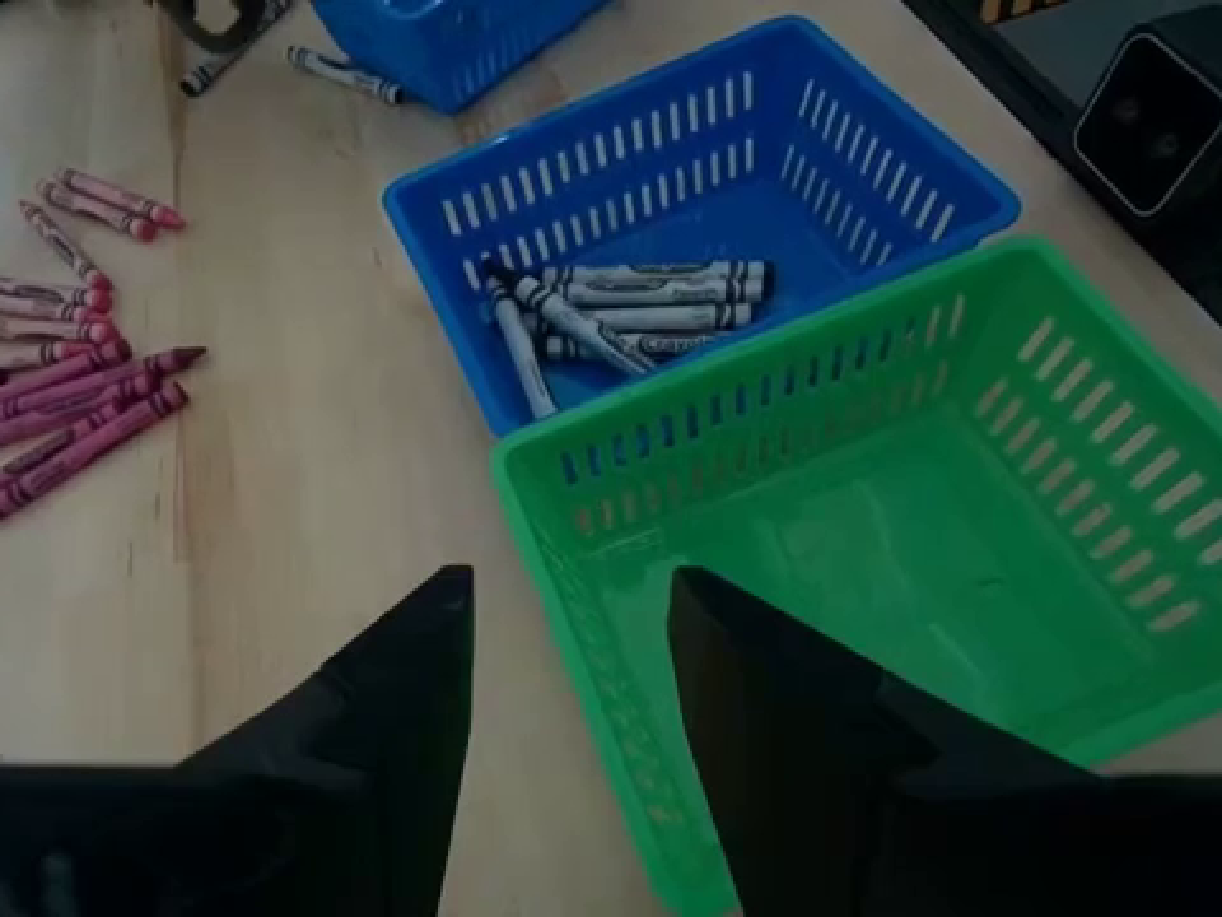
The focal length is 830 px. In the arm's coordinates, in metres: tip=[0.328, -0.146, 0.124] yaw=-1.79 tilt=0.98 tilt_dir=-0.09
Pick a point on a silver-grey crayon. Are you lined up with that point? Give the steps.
Silver-grey crayon: pixel (337, 72)
Spot straight below the gripper: (620, 757)
Error right in the image ≈ -0.110 m
Error up in the image ≈ 0.336 m
Image right, in the arm's axes = (cos(yaw), sin(yaw)) = (cos(-1.79), sin(-1.79)) = (-0.217, -0.976)
Image up, in the arm's axes = (-sin(yaw), cos(yaw)) = (0.976, -0.217)
Move = error right · image right + error up · image up = -0.110 · (-0.217, -0.976) + 0.336 · (0.976, -0.217) = (0.352, 0.034) m
Goal = tip + move = (0.328, -0.146) + (0.352, 0.034) = (0.680, -0.112) m
Length of the move = √(0.352² + 0.034²) = 0.354 m
Lined up (within 0.02 m)? 0.354 ≥ 0.02, so no
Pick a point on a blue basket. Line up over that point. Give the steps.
Blue basket: pixel (749, 154)
Spot straight below the gripper: (620, 757)
Error right in the image ≈ 0.064 m
Error up in the image ≈ 0.220 m
Image right, in the arm's axes = (cos(yaw), sin(yaw)) = (cos(-1.79), sin(-1.79)) = (-0.217, -0.976)
Image up, in the arm's axes = (-sin(yaw), cos(yaw)) = (0.976, -0.217)
Move = error right · image right + error up · image up = 0.064 · (-0.217, -0.976) + 0.220 · (0.976, -0.217) = (0.201, -0.110) m
Goal = tip + move = (0.328, -0.146) + (0.201, -0.110) = (0.529, -0.256) m
Length of the move = √(0.201² + (-0.110)²) = 0.229 m
Lined up to begin with (within 0.02 m)? 0.229 ≥ 0.02, so no
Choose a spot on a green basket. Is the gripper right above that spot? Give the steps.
Green basket: pixel (938, 462)
Spot straight below the gripper: (620, 757)
Error right in the image ≈ 0.097 m
Error up in the image ≈ 0.092 m
Image right, in the arm's axes = (cos(yaw), sin(yaw)) = (cos(-1.79), sin(-1.79)) = (-0.217, -0.976)
Image up, in the arm's axes = (-sin(yaw), cos(yaw)) = (0.976, -0.217)
Move = error right · image right + error up · image up = 0.097 · (-0.217, -0.976) + 0.092 · (0.976, -0.217) = (0.069, -0.115) m
Goal = tip + move = (0.328, -0.146) + (0.069, -0.115) = (0.397, -0.261) m
Length of the move = √(0.069² + (-0.115)²) = 0.134 m
Lined up (within 0.02 m)? 0.134 ≥ 0.02, so no
